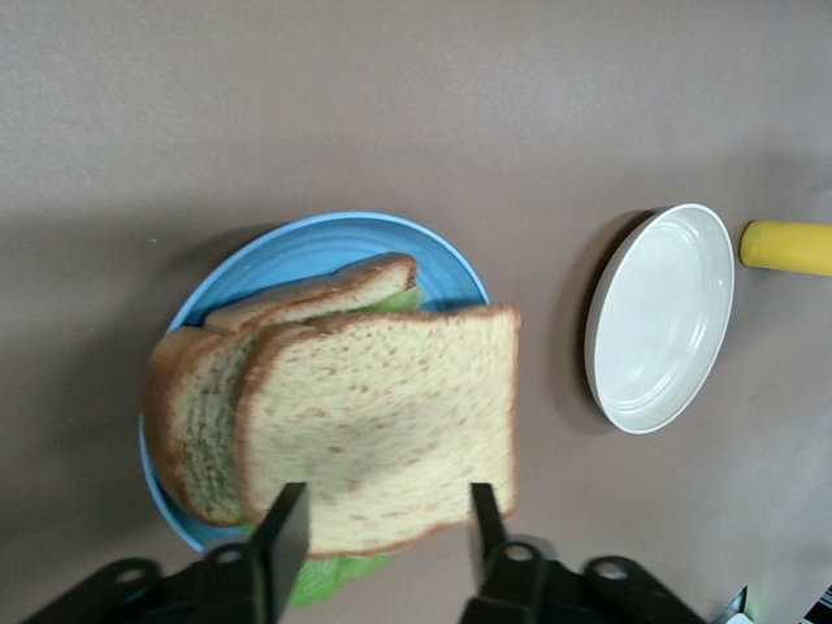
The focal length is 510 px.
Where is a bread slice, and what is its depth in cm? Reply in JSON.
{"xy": [385, 410], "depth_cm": 22.6}
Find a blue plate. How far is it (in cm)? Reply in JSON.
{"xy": [316, 246], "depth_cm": 24.8}
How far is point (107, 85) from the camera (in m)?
0.20
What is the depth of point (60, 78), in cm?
18.9
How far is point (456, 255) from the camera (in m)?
0.28
